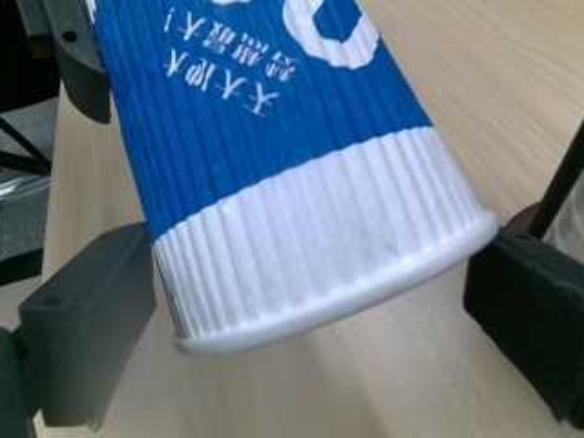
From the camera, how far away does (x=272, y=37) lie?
7.1 centimetres

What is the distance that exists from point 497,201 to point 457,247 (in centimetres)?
17.2

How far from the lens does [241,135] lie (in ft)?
0.226

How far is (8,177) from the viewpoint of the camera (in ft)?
4.073

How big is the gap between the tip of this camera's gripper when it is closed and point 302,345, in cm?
8.9

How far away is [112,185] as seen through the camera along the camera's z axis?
0.891 ft

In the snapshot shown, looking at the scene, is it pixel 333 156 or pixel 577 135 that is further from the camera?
pixel 577 135

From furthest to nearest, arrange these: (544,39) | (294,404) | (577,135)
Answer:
1. (544,39)
2. (294,404)
3. (577,135)

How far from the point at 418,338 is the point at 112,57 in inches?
6.39

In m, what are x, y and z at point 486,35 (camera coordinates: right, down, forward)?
(0.151, -0.143, 0.315)

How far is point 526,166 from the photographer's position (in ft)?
0.759

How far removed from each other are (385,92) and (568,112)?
24.1 cm

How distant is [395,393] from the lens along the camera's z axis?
0.550 ft

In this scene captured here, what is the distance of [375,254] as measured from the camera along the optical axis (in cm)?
6.6

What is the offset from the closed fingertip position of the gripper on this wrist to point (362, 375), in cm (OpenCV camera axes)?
(2.7, 6.1, 6.1)

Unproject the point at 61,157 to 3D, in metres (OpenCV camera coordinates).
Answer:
(-0.181, -0.048, 0.301)

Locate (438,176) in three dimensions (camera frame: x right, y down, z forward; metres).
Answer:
(0.027, -0.008, 0.073)

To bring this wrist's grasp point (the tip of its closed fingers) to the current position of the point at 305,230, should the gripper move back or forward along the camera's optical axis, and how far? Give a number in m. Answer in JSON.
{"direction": "back", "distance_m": 0.046}

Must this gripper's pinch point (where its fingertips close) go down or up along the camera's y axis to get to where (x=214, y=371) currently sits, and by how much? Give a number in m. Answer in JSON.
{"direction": "down", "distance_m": 0.064}

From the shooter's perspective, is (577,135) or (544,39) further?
(544,39)

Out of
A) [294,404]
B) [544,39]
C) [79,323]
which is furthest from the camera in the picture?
[544,39]

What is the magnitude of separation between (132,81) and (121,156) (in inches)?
9.28

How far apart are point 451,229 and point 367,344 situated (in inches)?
4.86

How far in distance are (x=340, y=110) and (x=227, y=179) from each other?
0.076 ft

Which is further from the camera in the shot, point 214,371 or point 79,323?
point 214,371

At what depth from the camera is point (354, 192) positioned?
0.068 meters

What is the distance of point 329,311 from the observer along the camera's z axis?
0.211ft
